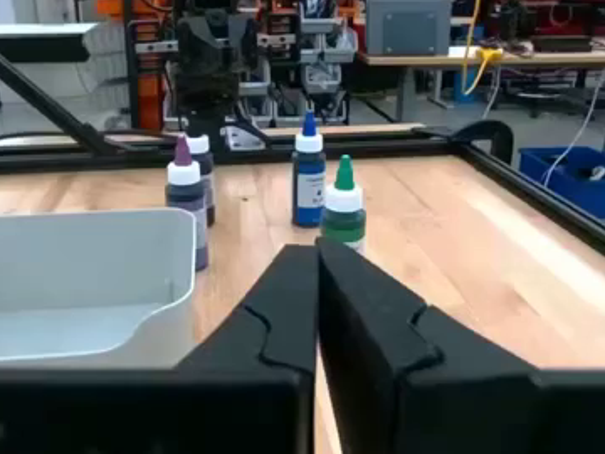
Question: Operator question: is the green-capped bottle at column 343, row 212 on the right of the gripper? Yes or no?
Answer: yes

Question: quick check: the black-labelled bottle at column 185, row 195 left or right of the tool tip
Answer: Left, I think.

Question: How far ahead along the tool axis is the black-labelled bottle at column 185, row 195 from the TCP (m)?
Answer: It's 0.333 m.

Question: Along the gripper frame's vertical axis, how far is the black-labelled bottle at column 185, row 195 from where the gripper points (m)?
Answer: Move the gripper 0.134 m down.

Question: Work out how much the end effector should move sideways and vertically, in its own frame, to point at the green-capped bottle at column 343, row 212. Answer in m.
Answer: The gripper should go 0.051 m right and 0.121 m down.

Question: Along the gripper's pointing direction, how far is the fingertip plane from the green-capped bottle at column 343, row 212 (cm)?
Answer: Looks like 27.3 cm.

